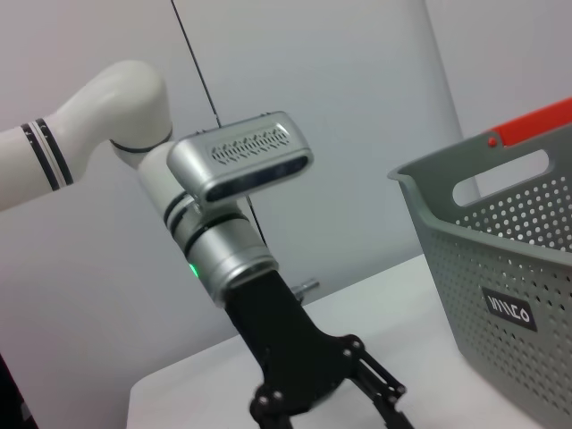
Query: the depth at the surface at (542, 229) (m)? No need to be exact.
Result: I'd say 0.56 metres.
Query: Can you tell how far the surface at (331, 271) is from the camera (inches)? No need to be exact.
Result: About 34 inches.
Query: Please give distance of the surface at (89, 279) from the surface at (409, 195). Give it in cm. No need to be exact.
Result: That's roughly 52 centimetres.
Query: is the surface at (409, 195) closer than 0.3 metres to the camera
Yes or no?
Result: no
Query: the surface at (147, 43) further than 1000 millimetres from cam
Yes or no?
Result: no
